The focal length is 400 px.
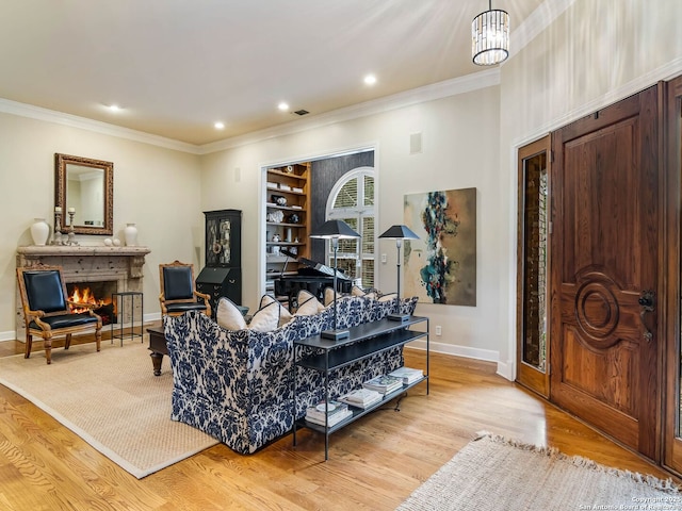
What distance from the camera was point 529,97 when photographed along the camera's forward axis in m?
3.89

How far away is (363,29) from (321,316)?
2.77 metres

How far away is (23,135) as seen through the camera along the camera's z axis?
6.01 meters

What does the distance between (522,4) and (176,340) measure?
401 cm

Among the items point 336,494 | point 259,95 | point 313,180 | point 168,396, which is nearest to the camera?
point 336,494

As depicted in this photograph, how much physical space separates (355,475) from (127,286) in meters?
6.11

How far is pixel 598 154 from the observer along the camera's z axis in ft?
9.85

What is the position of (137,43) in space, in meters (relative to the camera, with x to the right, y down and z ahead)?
(-2.06, -2.16, 4.11)

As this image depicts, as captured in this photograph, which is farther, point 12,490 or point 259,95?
point 259,95

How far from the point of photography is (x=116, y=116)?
21.2 ft

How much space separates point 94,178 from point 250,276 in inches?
120

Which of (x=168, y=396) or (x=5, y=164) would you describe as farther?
(x=5, y=164)

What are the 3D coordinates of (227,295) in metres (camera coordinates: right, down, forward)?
(-2.06, 0.73, 7.34)

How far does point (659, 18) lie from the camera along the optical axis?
8.11ft

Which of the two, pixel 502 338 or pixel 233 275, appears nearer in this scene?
pixel 502 338

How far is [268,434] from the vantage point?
2691 mm

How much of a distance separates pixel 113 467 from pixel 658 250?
142 inches

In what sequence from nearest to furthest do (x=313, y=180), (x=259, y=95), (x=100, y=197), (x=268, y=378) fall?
(x=268, y=378) < (x=259, y=95) < (x=100, y=197) < (x=313, y=180)

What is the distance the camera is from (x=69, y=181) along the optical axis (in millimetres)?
6469

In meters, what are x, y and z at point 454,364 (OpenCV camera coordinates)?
(1.31, 1.26, 4.66)

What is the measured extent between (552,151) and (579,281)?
1165mm

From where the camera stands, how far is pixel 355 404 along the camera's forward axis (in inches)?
117

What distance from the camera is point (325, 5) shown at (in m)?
3.48
